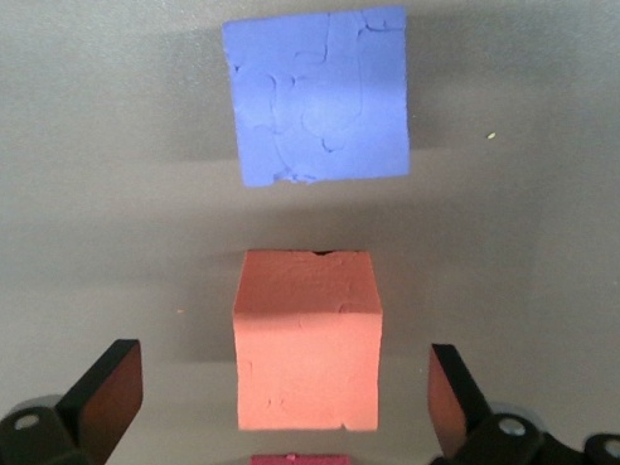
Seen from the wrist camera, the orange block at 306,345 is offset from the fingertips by 0.6 cm to the right.
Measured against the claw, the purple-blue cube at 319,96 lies right.
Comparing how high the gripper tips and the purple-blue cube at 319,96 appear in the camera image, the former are lower.
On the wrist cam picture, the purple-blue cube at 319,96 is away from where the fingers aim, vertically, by 9.3 cm up.
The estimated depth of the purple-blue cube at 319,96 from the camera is 17.0 cm.
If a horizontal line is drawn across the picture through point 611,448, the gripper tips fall above it.
